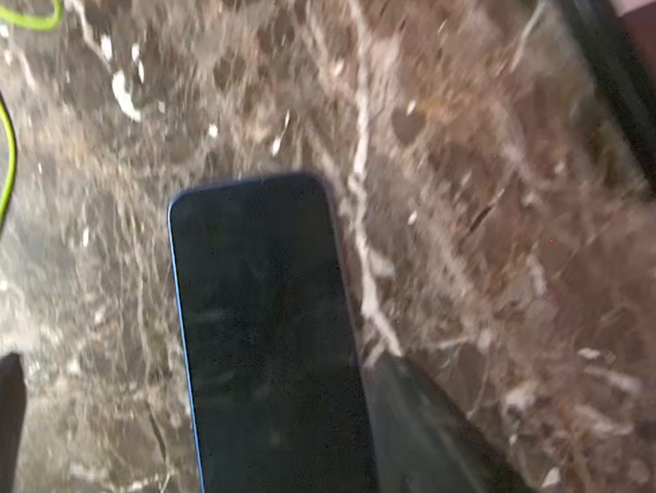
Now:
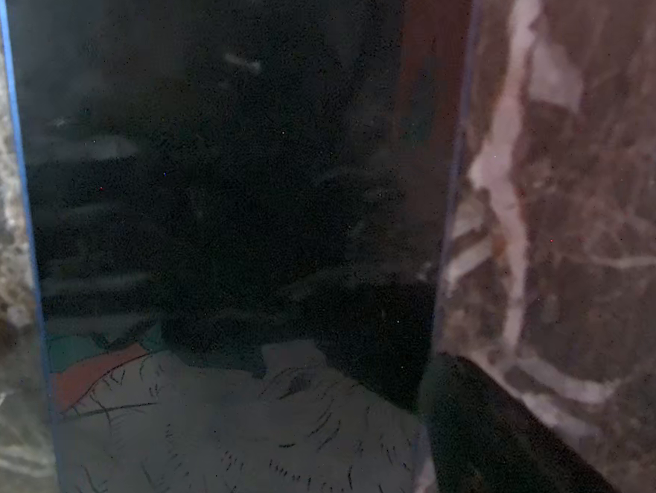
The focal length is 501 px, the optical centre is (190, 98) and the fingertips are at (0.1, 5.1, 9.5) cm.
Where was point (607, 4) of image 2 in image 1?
[390, 233]
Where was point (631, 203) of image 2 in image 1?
[434, 314]
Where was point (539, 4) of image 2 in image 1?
[365, 237]
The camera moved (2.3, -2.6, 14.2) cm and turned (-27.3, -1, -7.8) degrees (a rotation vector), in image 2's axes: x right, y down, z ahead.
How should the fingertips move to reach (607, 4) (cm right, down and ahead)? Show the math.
Same point in image 1: (390, 233)
Lens distortion: small
With the camera's turn undone = (390, 233) rotated by (27.3, 1, 7.8) degrees = (392, 17)
Parallax in x = 392 − 607 = -215 px
Pixels from centre = 392 − 190 = 202 px
Depth = (focal length × move right − pixels from centre × move ahead) / parallax = (501 × 2.3 − 202 × 14.2) / (-215) = (1152.3 − 2868.4) / (-215) = -1716.1 / (-215) = 8.0 cm
Right of the camera = (x − centre x) × depth / focal length = (607 − 190) × 8.0 / 501 = 6.7 cm
Down from the camera = (y − centre y) × depth / focal length = (4 − 98) × 8.0 / 501 = -1.5 cm
From the fingertips = (right, down, depth) − fingertips = (6.7, -1.5, 8.0) − (0.1, 5.1, 9.5) = (6.6, -6.6, -1.5) cm
Between the fingers? no
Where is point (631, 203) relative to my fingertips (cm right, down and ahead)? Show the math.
Same point in image 1: (434, 314)
Lens distortion: small
With the camera's turn undone = (434, 314) rotated by (27.3, 1, 7.8) degrees = (408, 93)
Parallax in x = 408 − 631 = -223 px
Pixels from centre = 408 − 190 = 218 px
Depth = (focal length × move right − pixels from centre × move ahead) / parallax = (501 × 2.3 − 218 × 14.2) / (-223) = (1152.3 − 3095.6) / (-223) = -1943.3 / (-223) = 8.7 cm
Right of the camera = (x − centre x) × depth / focal length = (631 − 190) × 8.7 / 501 = 7.7 cm
Down from the camera = (y − centre y) × depth / focal length = (203 − 98) × 8.7 / 501 = 1.8 cm
From the fingertips = (right, down, depth) − fingertips = (7.7, 1.8, 8.7) − (0.1, 5.1, 9.5) = (7.6, -3.3, -0.8) cm
Between the fingers? no
